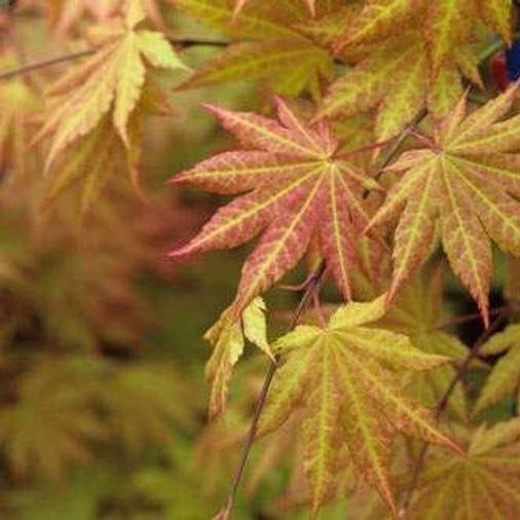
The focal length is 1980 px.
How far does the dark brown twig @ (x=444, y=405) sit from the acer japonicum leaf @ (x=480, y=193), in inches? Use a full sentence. The Euclidean distance from the acer japonicum leaf @ (x=480, y=193) to the dark brown twig @ (x=444, y=405) measures 3.3 in.
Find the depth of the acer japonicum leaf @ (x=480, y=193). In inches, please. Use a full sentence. The estimated depth of the acer japonicum leaf @ (x=480, y=193) from the camera is 20.1 in.
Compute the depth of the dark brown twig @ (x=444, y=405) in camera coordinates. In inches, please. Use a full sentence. The dark brown twig @ (x=444, y=405) sits 22.5 in from the camera.
